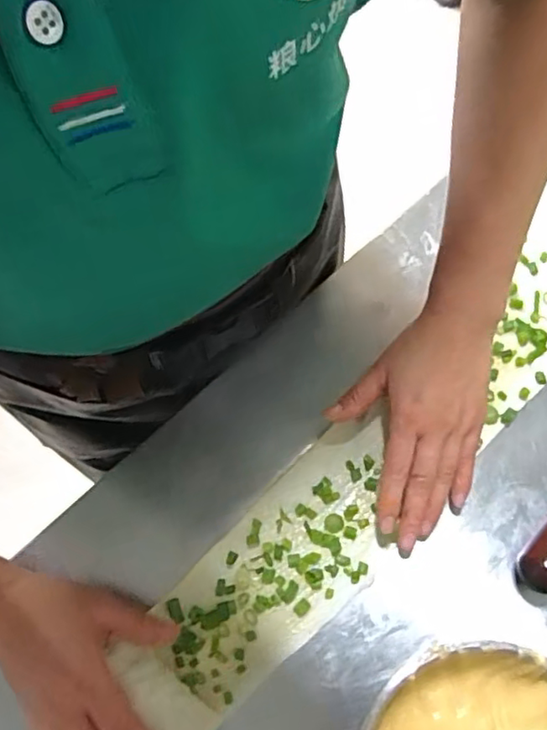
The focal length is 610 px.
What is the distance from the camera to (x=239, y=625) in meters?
0.425

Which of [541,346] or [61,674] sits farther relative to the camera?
[541,346]

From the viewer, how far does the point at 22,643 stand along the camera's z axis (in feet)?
1.177

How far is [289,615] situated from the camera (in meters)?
0.428

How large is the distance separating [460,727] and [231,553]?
19.6cm

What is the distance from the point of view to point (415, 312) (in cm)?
51.9

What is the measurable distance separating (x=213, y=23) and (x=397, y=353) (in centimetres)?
29.3

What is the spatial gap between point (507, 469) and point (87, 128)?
1.294ft

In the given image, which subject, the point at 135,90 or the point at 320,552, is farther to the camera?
the point at 320,552

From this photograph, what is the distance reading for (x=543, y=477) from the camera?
18.04 inches

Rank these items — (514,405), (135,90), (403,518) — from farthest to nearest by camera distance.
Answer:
(514,405), (403,518), (135,90)

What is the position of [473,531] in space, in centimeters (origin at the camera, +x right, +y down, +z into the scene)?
(15.5, 13.0, 45.3)

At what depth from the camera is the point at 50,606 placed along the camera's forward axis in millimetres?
378

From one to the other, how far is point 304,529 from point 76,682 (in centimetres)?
18.6

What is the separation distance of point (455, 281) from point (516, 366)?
0.127 metres

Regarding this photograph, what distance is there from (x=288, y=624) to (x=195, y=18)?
377 millimetres

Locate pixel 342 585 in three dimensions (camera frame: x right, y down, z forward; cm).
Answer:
(5.2, 16.5, 43.5)

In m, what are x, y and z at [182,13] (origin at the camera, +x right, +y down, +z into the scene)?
(-0.024, -0.093, 0.178)

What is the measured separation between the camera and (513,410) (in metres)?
0.479

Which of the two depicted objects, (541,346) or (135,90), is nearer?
(135,90)

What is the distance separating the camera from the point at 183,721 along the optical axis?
14.89 inches

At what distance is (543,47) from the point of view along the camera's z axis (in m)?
0.342

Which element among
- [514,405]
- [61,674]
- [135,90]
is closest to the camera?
[135,90]
